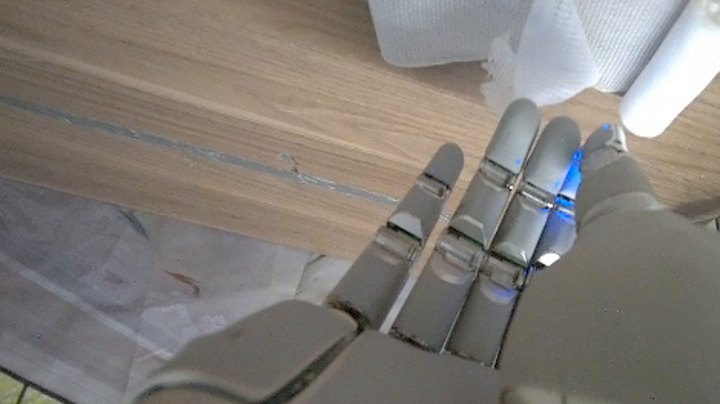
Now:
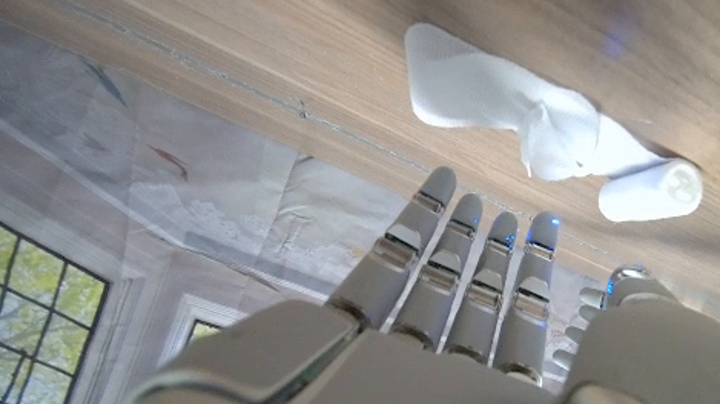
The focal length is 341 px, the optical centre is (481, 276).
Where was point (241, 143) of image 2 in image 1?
[254, 254]
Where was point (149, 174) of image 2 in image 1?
[163, 297]
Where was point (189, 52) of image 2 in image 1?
[186, 134]
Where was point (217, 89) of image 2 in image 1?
[222, 186]
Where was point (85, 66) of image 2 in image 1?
[117, 213]
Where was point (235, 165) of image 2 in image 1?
[247, 275]
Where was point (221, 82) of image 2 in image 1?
[222, 169]
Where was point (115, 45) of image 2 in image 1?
[133, 166]
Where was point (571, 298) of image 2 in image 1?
hidden
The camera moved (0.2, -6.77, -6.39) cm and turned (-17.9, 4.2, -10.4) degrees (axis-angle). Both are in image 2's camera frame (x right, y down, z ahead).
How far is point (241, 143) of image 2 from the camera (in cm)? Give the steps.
Match in image 1: (254, 254)
Lens distortion: small, but non-square pixels can throw off triangulation
Depth by eye ≈ 53.6 cm
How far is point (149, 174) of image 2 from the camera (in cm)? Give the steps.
Match in image 1: (163, 297)
Lens distortion: small, but non-square pixels can throw off triangulation
Depth by eye ≈ 50.3 cm
